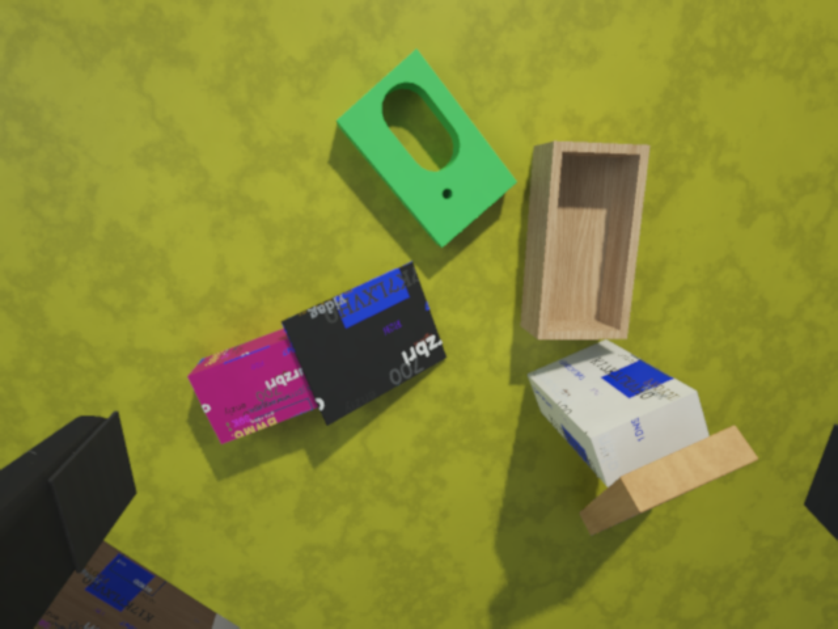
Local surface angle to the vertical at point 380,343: 67 degrees
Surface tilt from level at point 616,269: 90 degrees
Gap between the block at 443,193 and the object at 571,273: 19 millimetres
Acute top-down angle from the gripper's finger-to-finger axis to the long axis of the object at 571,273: 90 degrees
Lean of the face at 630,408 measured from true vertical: 0 degrees
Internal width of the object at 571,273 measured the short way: 60 millimetres
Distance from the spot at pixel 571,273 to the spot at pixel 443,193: 127 millimetres
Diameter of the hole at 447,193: 8 millimetres
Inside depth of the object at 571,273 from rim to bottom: 36 millimetres
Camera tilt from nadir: 15 degrees
